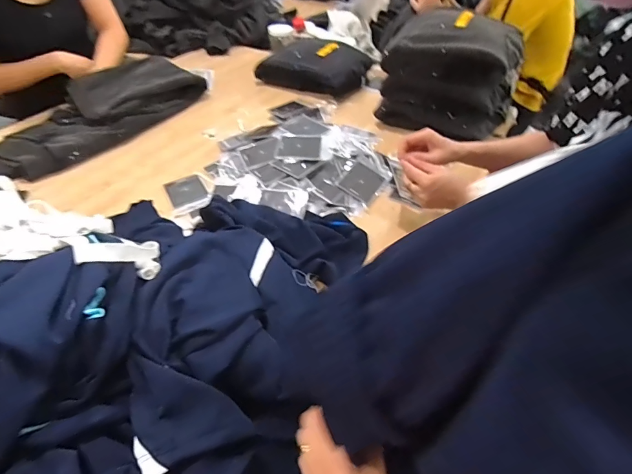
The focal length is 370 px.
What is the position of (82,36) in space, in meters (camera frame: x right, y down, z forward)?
(-0.717, -0.616, 1.133)

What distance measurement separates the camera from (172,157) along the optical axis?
36.49 inches

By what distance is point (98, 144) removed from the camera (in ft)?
2.97

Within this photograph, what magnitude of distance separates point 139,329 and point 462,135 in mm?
883

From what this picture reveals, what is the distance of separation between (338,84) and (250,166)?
1.626 ft

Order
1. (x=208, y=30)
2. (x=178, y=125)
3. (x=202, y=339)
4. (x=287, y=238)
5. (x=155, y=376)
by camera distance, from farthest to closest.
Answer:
(x=208, y=30)
(x=178, y=125)
(x=287, y=238)
(x=202, y=339)
(x=155, y=376)

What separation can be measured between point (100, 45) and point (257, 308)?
1.02m

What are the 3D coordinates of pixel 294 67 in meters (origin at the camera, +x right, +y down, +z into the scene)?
(-0.066, -0.534, 1.163)

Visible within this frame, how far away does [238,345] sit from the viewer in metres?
0.46

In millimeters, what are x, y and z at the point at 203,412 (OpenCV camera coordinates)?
(-124, 193, 405)

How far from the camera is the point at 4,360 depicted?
13.62 inches

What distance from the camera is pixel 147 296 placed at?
488 mm

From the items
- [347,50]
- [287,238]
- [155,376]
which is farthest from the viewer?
[347,50]

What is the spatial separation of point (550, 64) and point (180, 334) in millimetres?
1362

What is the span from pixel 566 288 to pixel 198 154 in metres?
0.93

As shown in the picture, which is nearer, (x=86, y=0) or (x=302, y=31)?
(x=86, y=0)

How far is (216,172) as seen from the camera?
86.0 centimetres

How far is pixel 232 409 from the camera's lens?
1.374 feet

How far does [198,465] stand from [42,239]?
34.2 cm

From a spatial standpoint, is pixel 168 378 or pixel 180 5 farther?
pixel 180 5

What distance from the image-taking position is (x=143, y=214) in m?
0.67

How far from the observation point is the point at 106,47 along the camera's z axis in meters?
1.09
